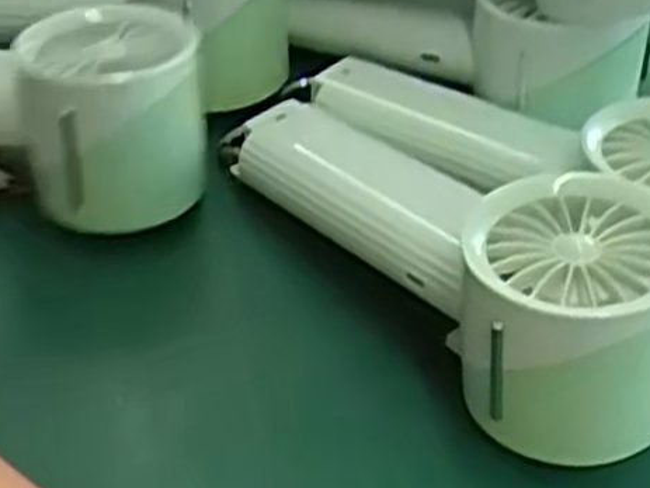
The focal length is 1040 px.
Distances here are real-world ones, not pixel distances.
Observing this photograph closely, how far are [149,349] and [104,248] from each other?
6.1cm

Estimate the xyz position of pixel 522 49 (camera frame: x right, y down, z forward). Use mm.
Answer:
(71, -70, 384)

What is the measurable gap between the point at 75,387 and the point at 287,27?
6.72 inches

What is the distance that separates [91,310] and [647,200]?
0.203 metres

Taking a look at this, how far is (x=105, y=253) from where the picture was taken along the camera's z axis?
1.218ft

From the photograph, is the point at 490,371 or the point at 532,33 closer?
the point at 490,371

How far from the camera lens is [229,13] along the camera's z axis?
0.385 metres

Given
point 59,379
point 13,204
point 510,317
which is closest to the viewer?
point 510,317

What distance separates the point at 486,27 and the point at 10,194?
0.188 metres

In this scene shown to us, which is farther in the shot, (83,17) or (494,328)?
(83,17)

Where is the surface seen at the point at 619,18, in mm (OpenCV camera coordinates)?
(100, -77, 366)

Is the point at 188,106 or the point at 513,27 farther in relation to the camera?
the point at 513,27

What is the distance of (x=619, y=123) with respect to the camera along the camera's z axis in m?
0.354

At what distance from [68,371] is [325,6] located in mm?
183

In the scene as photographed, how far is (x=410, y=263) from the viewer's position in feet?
1.082

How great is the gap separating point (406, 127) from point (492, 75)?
43 millimetres

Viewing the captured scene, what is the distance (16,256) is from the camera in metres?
0.377

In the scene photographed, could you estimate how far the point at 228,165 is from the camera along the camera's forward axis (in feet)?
1.293

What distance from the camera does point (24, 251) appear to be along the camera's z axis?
14.75 inches

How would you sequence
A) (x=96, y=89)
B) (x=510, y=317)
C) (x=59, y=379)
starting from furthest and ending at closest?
(x=59, y=379)
(x=96, y=89)
(x=510, y=317)

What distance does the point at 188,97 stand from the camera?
33.9cm

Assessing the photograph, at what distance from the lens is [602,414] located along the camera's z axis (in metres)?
0.294

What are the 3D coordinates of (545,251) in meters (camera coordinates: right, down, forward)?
(0.061, 0.002, 0.296)
